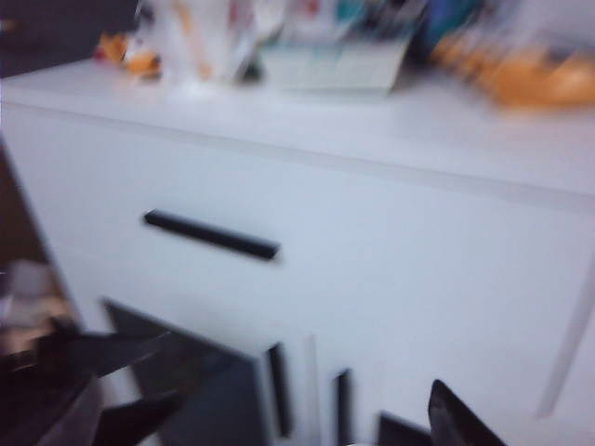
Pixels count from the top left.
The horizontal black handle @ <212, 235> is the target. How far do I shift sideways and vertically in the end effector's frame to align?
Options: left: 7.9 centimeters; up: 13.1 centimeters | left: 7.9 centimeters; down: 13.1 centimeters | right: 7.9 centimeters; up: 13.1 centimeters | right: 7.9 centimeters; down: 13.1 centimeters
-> left: 7.9 centimeters; down: 13.1 centimeters
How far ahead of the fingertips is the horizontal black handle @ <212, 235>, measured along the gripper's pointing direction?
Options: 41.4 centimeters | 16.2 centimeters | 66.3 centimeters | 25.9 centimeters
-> 25.9 centimeters
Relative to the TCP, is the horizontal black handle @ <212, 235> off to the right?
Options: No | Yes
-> No
